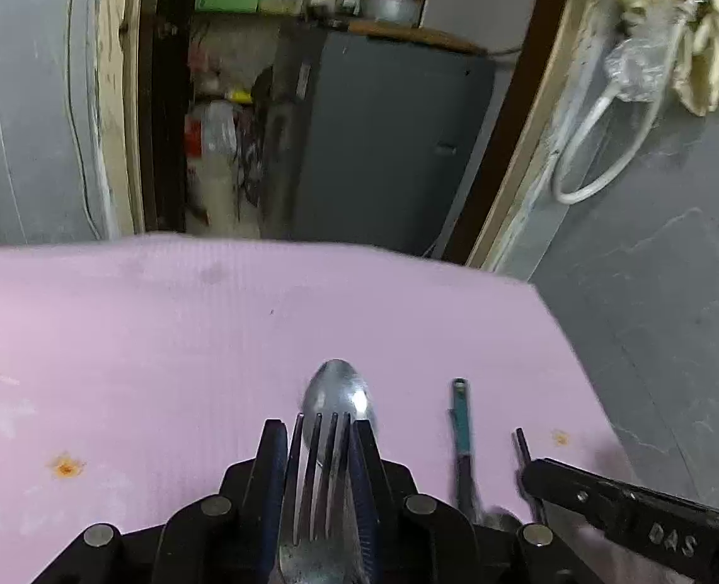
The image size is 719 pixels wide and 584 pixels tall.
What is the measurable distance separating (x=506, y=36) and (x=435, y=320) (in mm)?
1014

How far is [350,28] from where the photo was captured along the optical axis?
2.438ft

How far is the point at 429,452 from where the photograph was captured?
0.17 m

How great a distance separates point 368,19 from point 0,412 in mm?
1215

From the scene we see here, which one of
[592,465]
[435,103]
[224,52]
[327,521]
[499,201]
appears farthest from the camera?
[224,52]

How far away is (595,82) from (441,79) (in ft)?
1.39

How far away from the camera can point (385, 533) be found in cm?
6.8

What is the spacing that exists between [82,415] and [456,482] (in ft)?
0.58

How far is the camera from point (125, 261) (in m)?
0.20

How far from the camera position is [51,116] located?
0.36 metres

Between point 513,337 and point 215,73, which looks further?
point 215,73

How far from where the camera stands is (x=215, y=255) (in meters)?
0.22

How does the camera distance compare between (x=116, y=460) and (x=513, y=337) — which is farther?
(x=513, y=337)

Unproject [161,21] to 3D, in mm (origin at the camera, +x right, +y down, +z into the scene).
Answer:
(-569, -864, 866)

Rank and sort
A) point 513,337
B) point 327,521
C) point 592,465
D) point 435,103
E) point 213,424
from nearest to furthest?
point 327,521 < point 213,424 < point 592,465 < point 513,337 < point 435,103

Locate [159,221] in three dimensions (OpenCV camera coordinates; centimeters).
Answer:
(-74.3, -28.3, 131.4)

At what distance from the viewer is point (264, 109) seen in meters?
1.27

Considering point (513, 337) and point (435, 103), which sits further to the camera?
point (435, 103)

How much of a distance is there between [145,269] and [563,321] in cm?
76.7

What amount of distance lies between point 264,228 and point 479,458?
1.35m

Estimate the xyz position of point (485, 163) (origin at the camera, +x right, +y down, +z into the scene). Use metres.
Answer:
(0.269, -0.274, 0.762)

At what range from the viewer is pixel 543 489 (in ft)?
0.50

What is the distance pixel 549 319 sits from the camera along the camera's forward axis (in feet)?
0.94
